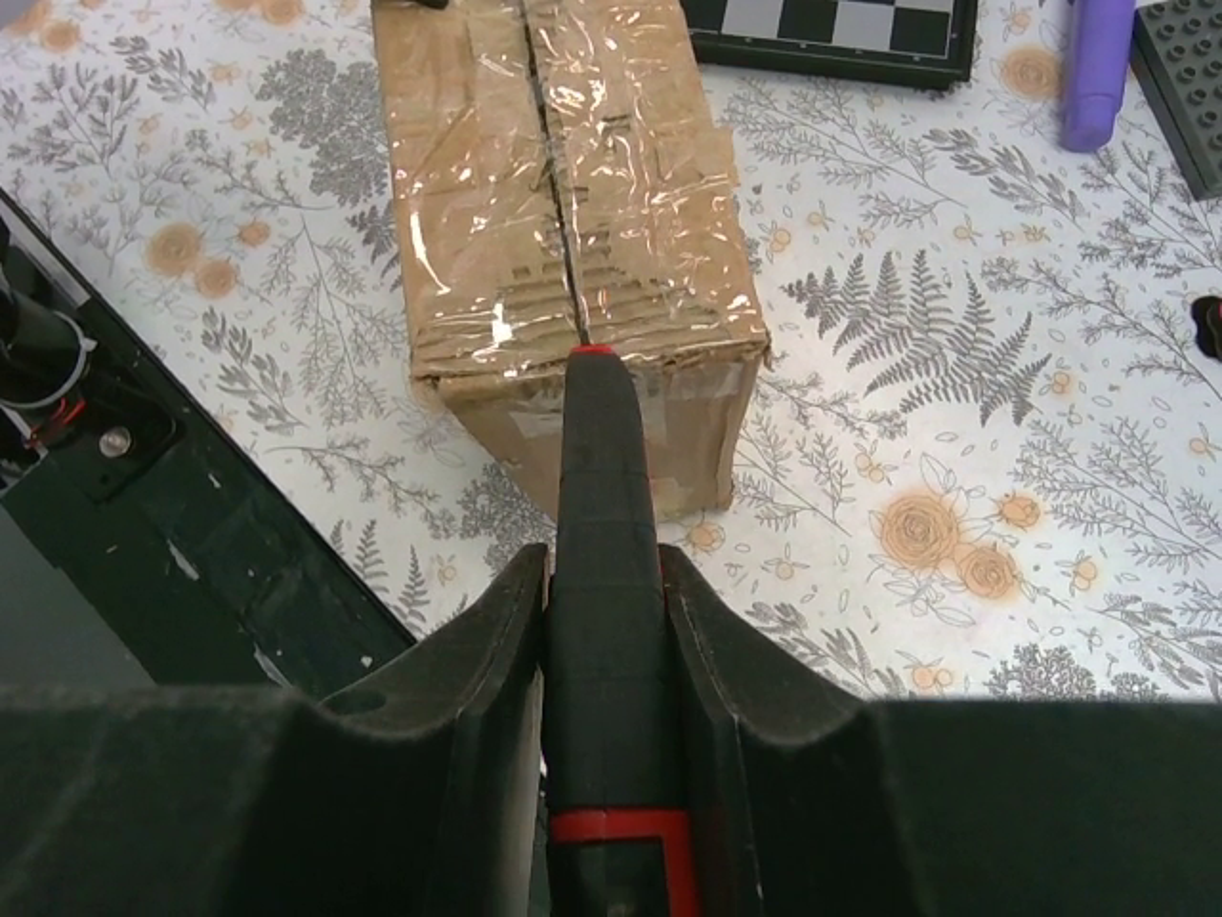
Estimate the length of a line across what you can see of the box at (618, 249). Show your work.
Actual size ≈ 10.3 cm
Opposite edges: (403, 272), (741, 237)
Size in the image = √((741 - 403)² + (272 - 237)²) = 340 px
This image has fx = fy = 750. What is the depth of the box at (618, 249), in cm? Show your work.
Distance from the camera = focal length · actual size / size in the image = 750 · 10.3 / 340 = 22.7 cm
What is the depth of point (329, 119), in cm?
51.5
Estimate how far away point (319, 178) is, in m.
0.503
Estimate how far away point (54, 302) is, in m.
0.496
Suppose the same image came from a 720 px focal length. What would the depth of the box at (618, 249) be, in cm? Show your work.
Distance from the camera = focal length · actual size / size in the image = 720 · 10.3 / 340 = 21.8 cm
